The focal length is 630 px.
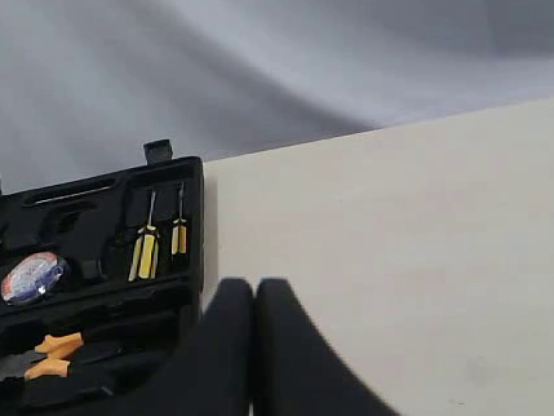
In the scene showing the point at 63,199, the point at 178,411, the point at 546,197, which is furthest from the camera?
the point at 63,199

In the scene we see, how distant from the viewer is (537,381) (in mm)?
361

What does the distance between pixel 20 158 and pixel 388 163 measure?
0.779 metres

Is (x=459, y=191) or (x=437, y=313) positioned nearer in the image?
(x=437, y=313)

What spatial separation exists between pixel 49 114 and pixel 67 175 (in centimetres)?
12.0

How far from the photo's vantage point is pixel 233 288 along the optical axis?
0.372ft

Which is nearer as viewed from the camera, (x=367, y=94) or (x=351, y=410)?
(x=351, y=410)

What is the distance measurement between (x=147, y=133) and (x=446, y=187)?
0.701 m

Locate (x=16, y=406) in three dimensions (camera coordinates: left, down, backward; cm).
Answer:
(15.9, 12.0, -39.0)

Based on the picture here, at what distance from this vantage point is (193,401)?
0.247 ft

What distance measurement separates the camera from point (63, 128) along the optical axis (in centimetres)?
111.4

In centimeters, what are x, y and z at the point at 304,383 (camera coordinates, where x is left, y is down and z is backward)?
(-0.3, 2.2, -8.2)

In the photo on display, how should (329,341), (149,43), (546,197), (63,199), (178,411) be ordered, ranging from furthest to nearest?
(149,43) > (63,199) > (546,197) > (329,341) > (178,411)

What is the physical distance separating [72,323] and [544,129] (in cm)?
45.0

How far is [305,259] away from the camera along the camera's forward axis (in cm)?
49.8

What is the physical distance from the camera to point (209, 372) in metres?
0.082

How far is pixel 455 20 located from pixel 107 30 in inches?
22.72

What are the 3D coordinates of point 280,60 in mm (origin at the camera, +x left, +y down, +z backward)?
(-7, -253, -1078)

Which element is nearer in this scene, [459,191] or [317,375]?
[317,375]

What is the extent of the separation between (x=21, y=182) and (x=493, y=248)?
3.066 feet

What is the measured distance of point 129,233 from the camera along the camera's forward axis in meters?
0.552

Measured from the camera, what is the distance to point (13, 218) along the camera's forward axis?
0.607 metres

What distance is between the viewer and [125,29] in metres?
1.039
